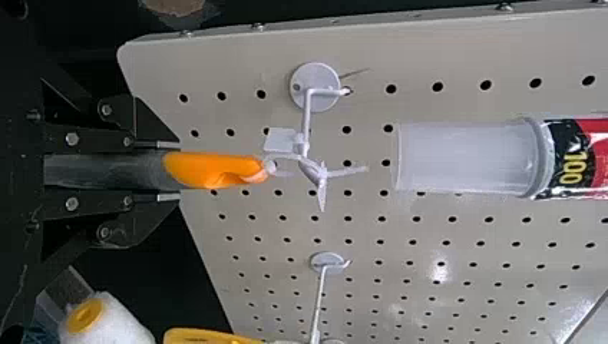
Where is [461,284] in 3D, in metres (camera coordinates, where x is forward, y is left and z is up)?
(0.307, -0.156, -0.114)

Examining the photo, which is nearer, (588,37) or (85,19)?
(588,37)

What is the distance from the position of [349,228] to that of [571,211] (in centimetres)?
17.5

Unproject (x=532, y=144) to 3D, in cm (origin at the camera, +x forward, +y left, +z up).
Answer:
(11.5, -8.6, 1.0)

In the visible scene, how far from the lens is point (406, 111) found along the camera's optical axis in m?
0.210

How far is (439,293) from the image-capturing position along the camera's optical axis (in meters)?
0.319

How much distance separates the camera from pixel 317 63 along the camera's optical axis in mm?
197

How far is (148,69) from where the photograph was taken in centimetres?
21.5

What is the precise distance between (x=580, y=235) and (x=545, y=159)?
0.209 m

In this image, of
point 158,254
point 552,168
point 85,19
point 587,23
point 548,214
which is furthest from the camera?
point 158,254

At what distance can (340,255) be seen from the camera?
302 mm

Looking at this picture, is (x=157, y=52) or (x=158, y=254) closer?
(x=157, y=52)

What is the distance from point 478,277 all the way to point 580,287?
9.3 centimetres

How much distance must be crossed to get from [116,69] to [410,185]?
0.236 m

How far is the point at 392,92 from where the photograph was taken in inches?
8.09

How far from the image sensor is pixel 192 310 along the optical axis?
0.443 metres

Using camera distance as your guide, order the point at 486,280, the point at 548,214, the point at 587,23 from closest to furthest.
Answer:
the point at 587,23 → the point at 548,214 → the point at 486,280

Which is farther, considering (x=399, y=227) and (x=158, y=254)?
(x=158, y=254)

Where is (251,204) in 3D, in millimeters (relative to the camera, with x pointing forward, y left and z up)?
(276, 47, -30)

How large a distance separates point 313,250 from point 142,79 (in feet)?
0.675

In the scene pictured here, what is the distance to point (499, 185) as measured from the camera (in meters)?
0.121

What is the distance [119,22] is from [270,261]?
0.803 feet

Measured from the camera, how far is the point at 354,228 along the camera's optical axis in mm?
278
